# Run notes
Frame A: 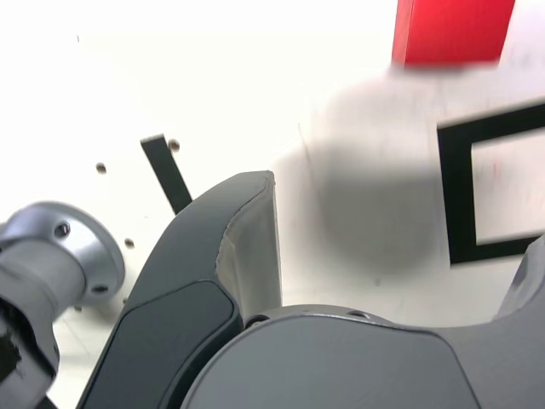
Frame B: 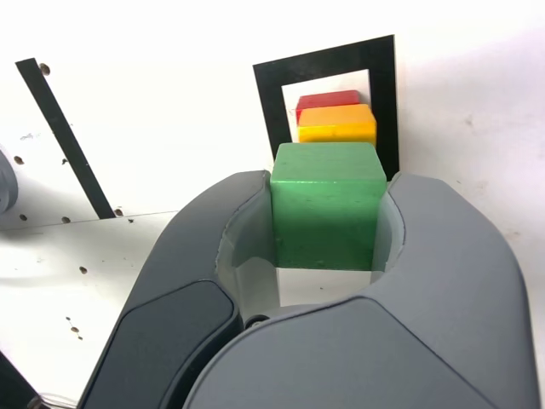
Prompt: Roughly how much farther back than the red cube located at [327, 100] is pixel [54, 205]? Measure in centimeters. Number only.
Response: 11.0

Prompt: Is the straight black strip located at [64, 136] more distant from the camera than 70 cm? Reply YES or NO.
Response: NO

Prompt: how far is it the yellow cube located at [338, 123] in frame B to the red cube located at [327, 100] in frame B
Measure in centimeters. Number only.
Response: 6.0

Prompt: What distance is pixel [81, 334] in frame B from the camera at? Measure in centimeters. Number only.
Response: 43.7

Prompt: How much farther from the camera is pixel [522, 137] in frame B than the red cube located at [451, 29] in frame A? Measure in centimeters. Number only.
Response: 9.4

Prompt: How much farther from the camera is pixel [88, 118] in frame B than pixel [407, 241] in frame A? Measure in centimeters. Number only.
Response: 4.4

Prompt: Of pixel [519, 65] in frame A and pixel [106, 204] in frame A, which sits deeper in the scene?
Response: pixel [106, 204] in frame A

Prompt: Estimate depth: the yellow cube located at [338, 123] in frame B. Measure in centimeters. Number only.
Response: 17.1

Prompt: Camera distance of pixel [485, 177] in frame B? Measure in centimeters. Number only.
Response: 25.2

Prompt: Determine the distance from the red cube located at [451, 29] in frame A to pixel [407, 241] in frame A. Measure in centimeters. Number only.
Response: 14.0

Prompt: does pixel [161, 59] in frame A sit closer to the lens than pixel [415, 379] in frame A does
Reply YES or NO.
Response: NO

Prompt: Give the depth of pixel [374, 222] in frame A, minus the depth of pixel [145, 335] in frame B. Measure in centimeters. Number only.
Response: 16.8

